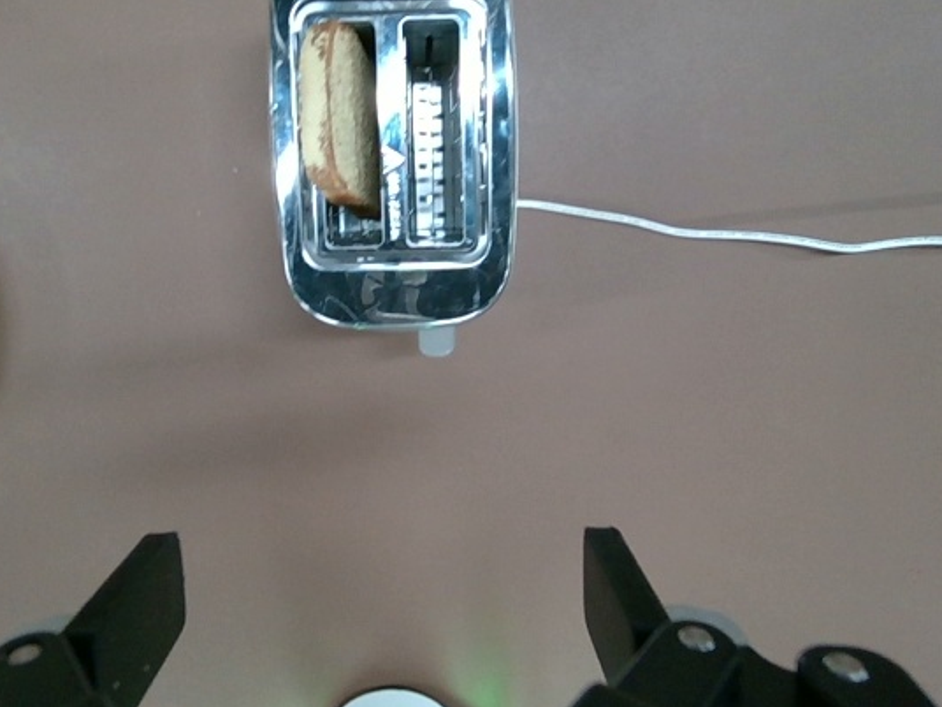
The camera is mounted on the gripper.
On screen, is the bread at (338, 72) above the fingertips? Yes.
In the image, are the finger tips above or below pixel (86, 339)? Below.
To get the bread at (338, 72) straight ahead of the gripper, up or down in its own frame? Up.
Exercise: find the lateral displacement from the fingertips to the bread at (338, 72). 3.9 centimeters to the left.
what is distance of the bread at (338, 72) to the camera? 38.7 centimeters.
